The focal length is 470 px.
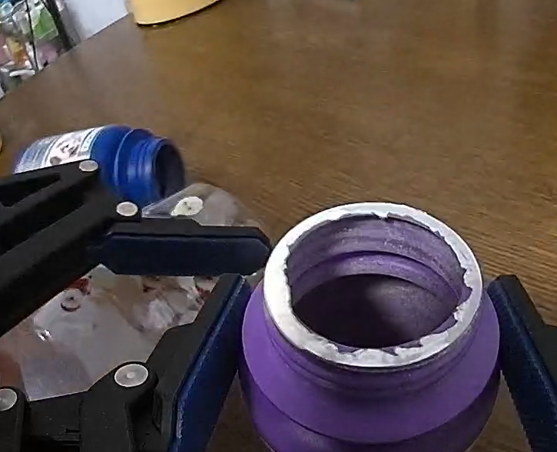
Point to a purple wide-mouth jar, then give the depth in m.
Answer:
(369, 374), 0.078 m

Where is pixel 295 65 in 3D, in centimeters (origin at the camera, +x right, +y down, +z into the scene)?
(1.2, -13.0, 36.9)

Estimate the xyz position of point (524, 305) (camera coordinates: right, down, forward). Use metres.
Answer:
(0.053, 0.019, 0.093)

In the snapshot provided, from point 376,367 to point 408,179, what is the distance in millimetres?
185

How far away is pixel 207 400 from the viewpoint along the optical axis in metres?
0.091

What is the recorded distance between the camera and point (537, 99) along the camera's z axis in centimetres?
26.3

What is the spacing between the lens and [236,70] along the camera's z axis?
39.1 cm

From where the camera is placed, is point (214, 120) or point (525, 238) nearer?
point (525, 238)

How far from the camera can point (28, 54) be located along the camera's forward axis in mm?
1650

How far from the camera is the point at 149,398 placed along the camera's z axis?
8.3 centimetres

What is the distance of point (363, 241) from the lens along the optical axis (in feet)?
0.350

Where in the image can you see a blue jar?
[100,160]

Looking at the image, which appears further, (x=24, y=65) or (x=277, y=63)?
(x=24, y=65)

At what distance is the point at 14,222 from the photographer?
0.130 metres

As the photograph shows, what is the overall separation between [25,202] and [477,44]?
333 mm

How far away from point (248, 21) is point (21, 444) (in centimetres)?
47.4

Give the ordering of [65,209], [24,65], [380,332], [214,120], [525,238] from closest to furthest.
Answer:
[380,332] < [65,209] < [525,238] < [214,120] < [24,65]

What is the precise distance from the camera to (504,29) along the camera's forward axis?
0.335 metres

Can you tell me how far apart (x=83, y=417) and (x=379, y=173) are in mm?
213
